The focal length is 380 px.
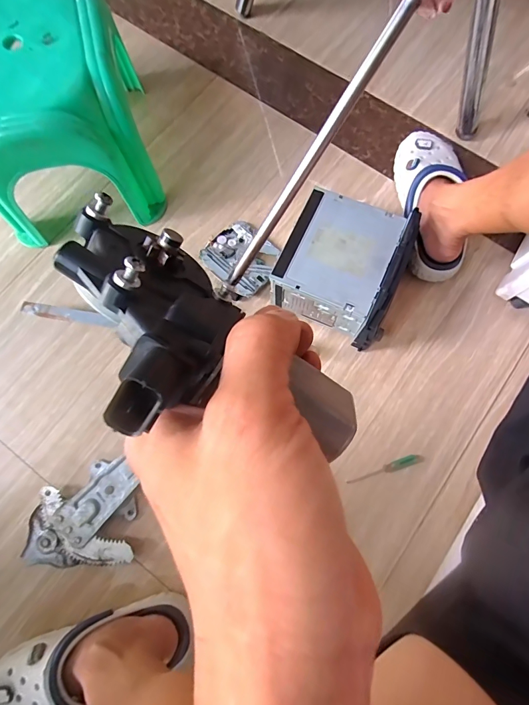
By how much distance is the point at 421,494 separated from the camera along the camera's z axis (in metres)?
0.586

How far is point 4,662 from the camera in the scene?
0.503 m

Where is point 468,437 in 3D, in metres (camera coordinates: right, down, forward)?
(0.334, 0.140, 0.620)

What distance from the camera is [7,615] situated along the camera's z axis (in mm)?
541

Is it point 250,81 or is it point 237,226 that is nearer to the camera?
point 237,226

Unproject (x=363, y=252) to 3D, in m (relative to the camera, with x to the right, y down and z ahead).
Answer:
(0.148, -0.150, 0.569)

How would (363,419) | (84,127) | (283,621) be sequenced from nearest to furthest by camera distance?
(283,621)
(84,127)
(363,419)

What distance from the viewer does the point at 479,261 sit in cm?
68.0

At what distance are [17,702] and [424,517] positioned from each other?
59.1 cm

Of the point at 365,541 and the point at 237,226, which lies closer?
the point at 365,541

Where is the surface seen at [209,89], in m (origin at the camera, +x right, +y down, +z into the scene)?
(-0.108, -0.519, 0.749)

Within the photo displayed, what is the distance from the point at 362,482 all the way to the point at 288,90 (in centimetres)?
74.3

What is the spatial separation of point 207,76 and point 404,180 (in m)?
0.445

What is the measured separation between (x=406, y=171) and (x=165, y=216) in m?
0.435

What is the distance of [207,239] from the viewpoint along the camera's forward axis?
0.680 m

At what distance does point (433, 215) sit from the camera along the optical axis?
0.588 metres

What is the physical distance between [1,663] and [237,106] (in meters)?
0.964

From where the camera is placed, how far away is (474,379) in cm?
63.6

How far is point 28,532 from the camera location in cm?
56.4

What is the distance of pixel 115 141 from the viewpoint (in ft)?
1.808

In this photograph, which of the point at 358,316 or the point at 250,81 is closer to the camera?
the point at 358,316

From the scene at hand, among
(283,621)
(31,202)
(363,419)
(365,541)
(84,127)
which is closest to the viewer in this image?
(283,621)

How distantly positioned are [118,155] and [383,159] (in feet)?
1.550
